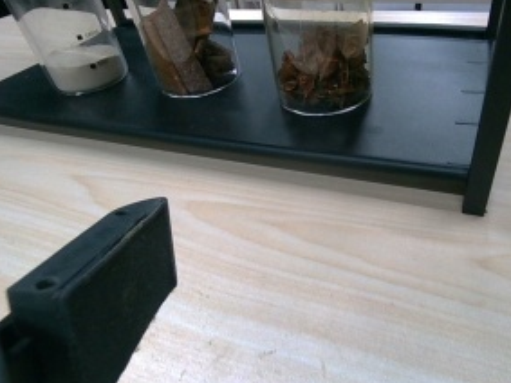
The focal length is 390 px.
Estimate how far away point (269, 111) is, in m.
0.258
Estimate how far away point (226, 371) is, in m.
0.137
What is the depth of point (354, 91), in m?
0.242
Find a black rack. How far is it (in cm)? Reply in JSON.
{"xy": [421, 140], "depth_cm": 21.5}
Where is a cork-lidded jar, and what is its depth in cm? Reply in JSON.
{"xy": [316, 0], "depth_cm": 20.4}
